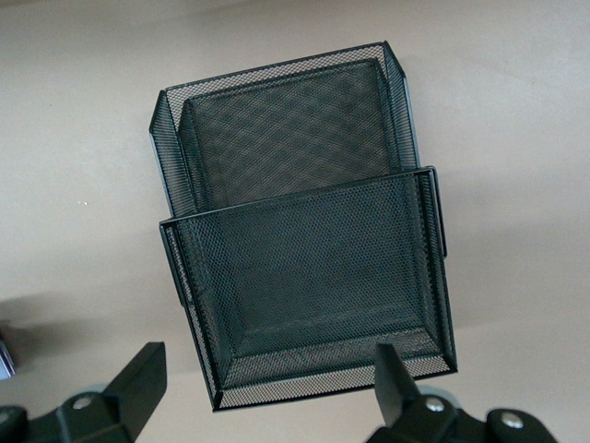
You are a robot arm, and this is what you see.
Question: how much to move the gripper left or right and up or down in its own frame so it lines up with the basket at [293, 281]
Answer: 0.9 cm to the right; 5.7 cm down

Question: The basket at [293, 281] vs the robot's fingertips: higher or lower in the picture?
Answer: Higher

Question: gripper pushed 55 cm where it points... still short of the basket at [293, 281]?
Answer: Nope

